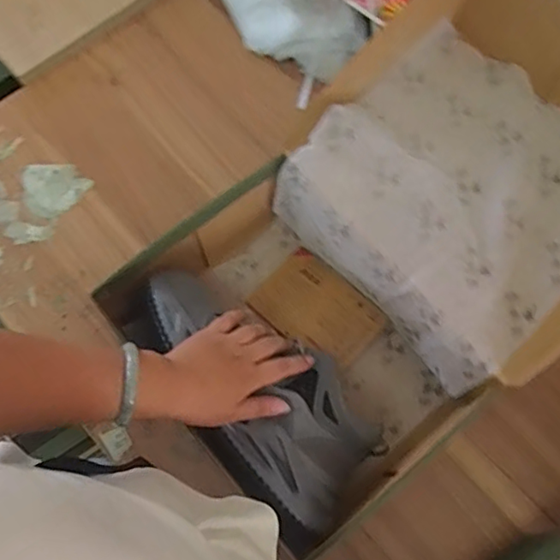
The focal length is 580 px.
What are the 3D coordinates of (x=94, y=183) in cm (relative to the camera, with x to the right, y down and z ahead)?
(-23.9, -12.4, 75.6)

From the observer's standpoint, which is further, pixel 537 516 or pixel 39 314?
pixel 39 314

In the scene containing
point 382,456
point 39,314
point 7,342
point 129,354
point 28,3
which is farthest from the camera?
point 28,3

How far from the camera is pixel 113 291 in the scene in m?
0.593

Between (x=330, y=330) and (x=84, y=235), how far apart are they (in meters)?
0.331

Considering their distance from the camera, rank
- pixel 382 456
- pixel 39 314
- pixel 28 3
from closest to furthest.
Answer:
1. pixel 382 456
2. pixel 39 314
3. pixel 28 3

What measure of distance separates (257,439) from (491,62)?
464mm

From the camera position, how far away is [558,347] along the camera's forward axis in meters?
0.511

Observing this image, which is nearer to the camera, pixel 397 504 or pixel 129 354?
pixel 129 354

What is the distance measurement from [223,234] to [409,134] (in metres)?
0.230

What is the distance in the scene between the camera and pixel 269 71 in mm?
824

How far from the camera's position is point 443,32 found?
0.637 m

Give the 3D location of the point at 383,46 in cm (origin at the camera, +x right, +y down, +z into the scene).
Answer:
(10.4, -23.4, 59.3)

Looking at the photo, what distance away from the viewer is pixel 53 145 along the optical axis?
77.5 cm

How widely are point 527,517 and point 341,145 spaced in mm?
432

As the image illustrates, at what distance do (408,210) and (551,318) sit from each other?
0.168 metres

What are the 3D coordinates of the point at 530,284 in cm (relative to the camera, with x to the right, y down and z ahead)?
(24.1, 0.5, 55.8)

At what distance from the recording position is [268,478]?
0.527m

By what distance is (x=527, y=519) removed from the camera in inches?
23.61

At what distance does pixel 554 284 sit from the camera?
0.560 meters

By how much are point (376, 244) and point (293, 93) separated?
13.14 inches

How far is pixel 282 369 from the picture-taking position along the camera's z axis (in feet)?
1.816

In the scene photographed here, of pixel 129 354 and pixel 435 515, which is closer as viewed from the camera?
pixel 129 354
